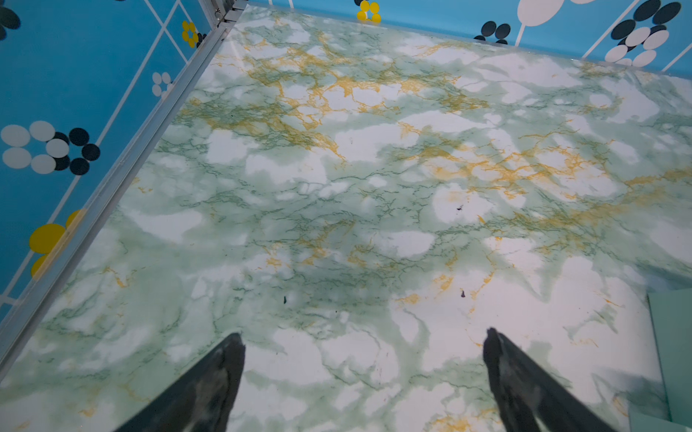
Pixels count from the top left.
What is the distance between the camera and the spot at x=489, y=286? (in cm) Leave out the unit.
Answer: 21.4
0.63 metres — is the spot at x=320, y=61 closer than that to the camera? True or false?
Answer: true
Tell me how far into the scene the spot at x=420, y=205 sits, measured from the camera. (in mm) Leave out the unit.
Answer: 246
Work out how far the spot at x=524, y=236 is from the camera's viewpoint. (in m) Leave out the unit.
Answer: 0.231
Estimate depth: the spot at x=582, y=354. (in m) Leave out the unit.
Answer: 0.192
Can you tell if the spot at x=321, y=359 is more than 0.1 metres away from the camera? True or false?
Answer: true
